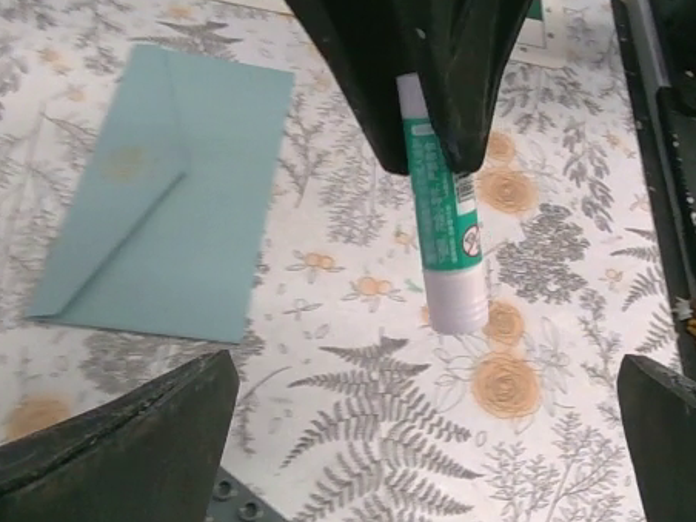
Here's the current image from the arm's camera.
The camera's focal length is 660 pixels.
[request] Are you pointing at the green label at x=444, y=190 closely enough that the miss is under 0.02 m?
[reply] Yes.
[request] Along the approach vector, what's the offset from the TCP to the green label at x=444, y=190? [m] Roughly is fine. Reply in plain English.
[reply] For the fingertips to be even with the green label at x=444, y=190, the arm must advance 0.07 m.
